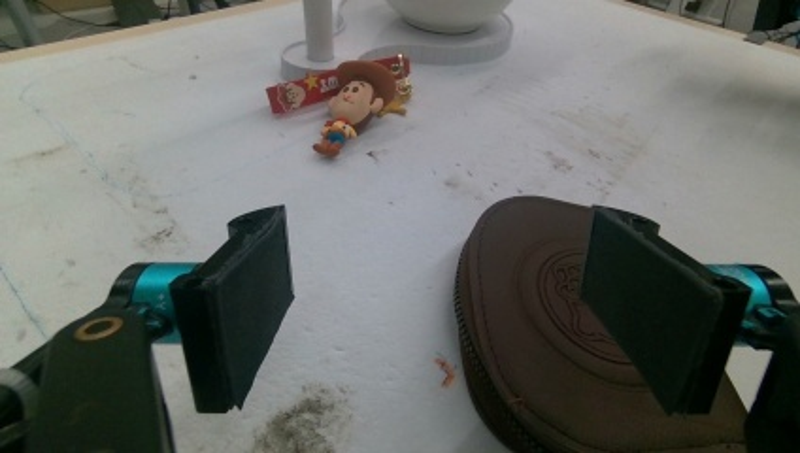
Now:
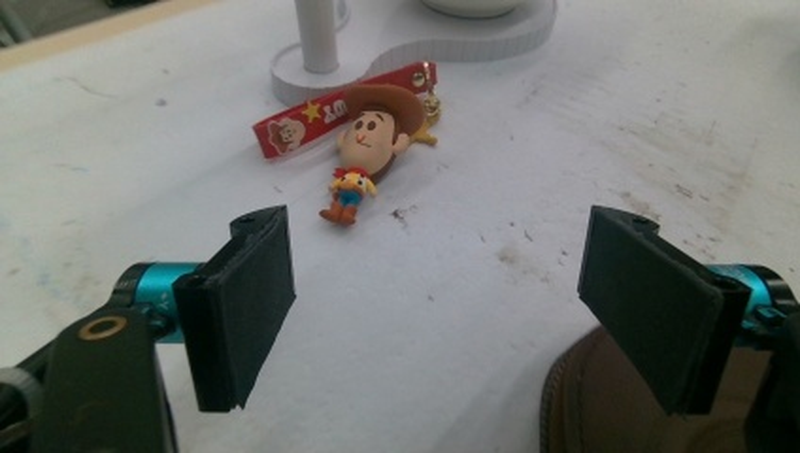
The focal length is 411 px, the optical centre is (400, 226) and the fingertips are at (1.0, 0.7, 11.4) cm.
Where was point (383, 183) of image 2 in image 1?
[362, 135]
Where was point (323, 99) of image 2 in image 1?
[320, 74]
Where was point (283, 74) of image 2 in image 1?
[290, 59]
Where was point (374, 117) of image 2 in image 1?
[358, 84]
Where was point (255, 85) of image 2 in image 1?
[267, 70]
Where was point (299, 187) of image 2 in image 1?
[298, 134]
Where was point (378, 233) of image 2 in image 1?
[355, 164]
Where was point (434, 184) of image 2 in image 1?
[402, 138]
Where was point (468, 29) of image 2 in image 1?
[440, 40]
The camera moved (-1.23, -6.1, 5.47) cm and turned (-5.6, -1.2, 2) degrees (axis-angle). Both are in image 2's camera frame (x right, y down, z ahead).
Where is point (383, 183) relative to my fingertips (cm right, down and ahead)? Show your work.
Match in image 1: (362, 135)
Lens distortion: small
With the camera's turn undone = (362, 135) rotated by (5.6, 1.2, -2) degrees = (366, 93)
Parallax in y = 93 - 183 = -90 px
Pixels from centre = 93 - 226 = -133 px
Depth = (focal length * move down - pixels from centre * move ahead) / parallax = (411 * (-6.1) - (-133) * 5.47) / (-90) = (-2507.1 - (-727.51)) / (-90) = -1779.59 / (-90) = 19.8 cm
Right of the camera = (x - centre x) * depth / focal length = (383 - 400) * 19.8 / 411 = -0.8 cm
Down from the camera = (y - centre y) * depth / focal length = (183 - 226) * 19.8 / 411 = -2.1 cm
From the fingertips = (right, down, depth) - fingertips = (-0.8, -2.1, 19.8) - (1.0, 0.7, 11.4) = (-1.8, -2.8, 8.4) cm
Between the fingers? no
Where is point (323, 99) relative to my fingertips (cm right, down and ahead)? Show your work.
Match in image 1: (320, 74)
Lens distortion: small
With the camera's turn undone = (320, 74) rotated by (5.6, 1.2, -2) degrees = (320, 30)
Parallax in y = 30 - 99 = -69 px
Pixels from centre = 30 - 226 = -196 px
Depth = (focal length * move down - pixels from centre * move ahead) / parallax = (411 * (-6.1) - (-196) * 5.47) / (-69) = (-2507.1 - (-1072.12)) / (-69) = -1434.98 / (-69) = 20.8 cm
Right of the camera = (x - centre x) * depth / focal length = (323 - 400) * 20.8 / 411 = -3.9 cm
Down from the camera = (y - centre y) * depth / focal length = (99 - 226) * 20.8 / 411 = -6.4 cm
From the fingertips = (right, down, depth) - fingertips = (-3.9, -6.4, 20.8) - (1.0, 0.7, 11.4) = (-4.9, -7.1, 9.4) cm
Between the fingers? no
